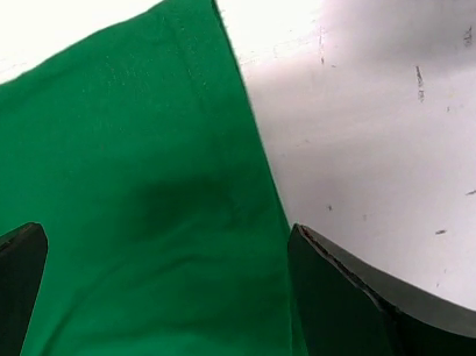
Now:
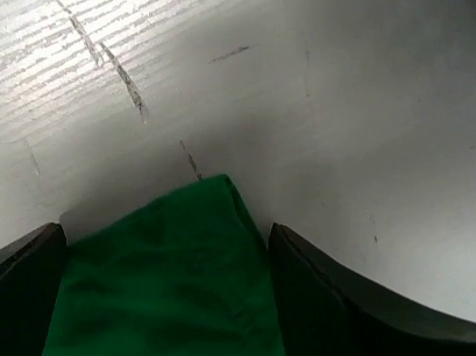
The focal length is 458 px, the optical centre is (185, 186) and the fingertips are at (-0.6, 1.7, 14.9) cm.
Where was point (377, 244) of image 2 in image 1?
[323, 67]
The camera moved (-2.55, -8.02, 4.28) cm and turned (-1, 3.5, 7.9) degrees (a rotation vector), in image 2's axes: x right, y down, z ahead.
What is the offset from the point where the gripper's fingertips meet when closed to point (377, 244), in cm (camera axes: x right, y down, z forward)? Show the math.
In image 1: (323, 67)
Lens distortion: small
Corrected for the turn = (323, 67) rotated by (1, -3.5, -7.9) degrees = (276, 45)
Shift in y = 45 - 244 = -199 px
Pixels from centre = 45 - 186 = -141 px
Depth = (focal length * move down - pixels from centre * move ahead) / shift = (458 * (-8.02) - (-141) * 4.28) / (-199) = (-3673.16 - (-603.48)) / (-199) = -3069.68 / (-199) = 15.4 cm
Right of the camera = (x - centre x) * depth / focal length = (377 - 185) * 15.4 / 458 = 6.5 cm
Down from the camera = (y - centre y) * depth / focal length = (244 - 186) * 15.4 / 458 = 2.0 cm
From the fingertips = (right, down, depth) - fingertips = (6.5, 2.0, 15.4) - (-0.6, 1.7, 14.9) = (7.1, 0.3, 0.5) cm
Between the fingers? no
